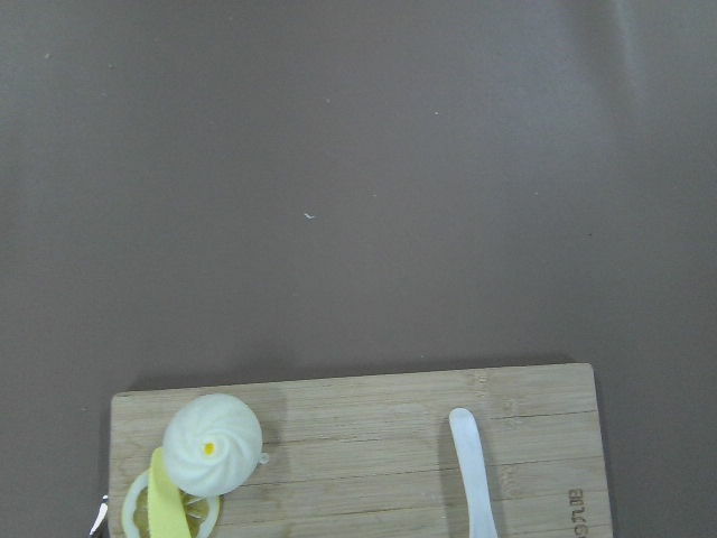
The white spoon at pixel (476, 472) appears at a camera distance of 336 millimetres.
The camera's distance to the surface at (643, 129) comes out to 430 millimetres.
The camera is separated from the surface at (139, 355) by 359 millimetres.
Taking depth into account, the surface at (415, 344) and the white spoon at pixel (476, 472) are 95 millimetres apart.
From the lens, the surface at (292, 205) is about 389 millimetres away.
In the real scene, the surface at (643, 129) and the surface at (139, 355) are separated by 430 millimetres, point to point.
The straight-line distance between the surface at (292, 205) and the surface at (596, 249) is 238 millimetres.
